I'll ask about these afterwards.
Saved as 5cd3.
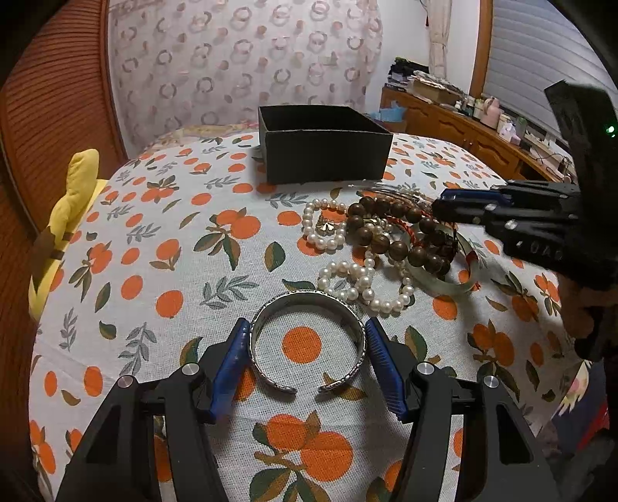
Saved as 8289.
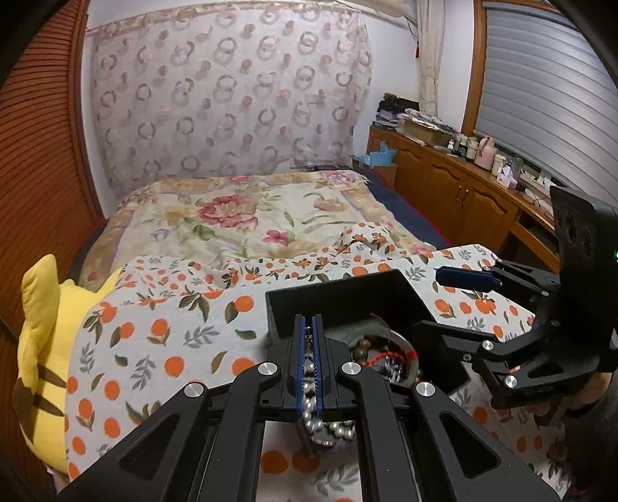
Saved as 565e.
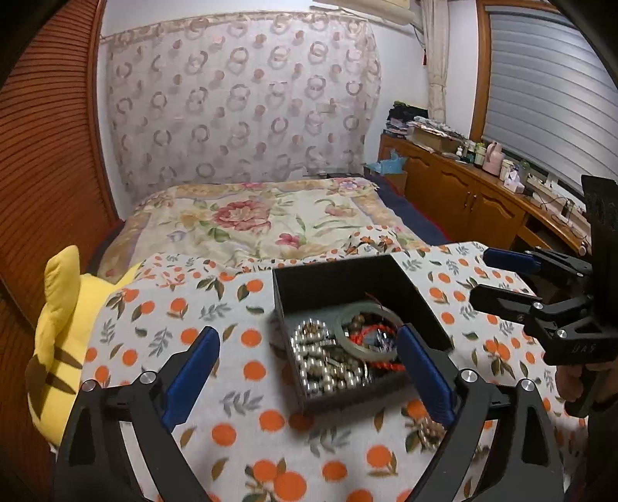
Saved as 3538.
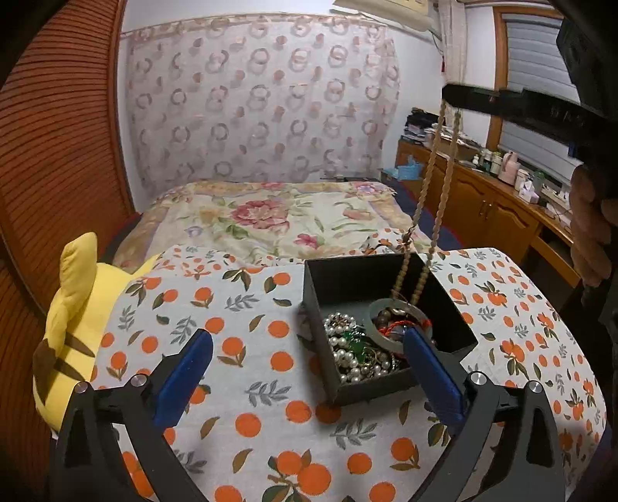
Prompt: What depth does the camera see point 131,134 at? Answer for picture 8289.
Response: The camera sees point 131,134 at a depth of 124.7 cm.

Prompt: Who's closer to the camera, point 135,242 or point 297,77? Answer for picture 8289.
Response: Of point 135,242 and point 297,77, nearest the camera position is point 135,242.

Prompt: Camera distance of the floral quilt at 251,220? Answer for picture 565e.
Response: Measured from the camera, the floral quilt at 251,220 is 97.4 cm away.

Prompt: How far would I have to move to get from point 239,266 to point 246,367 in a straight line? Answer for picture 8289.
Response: As the crow flies, point 239,266 to point 246,367 is 47.4 cm.

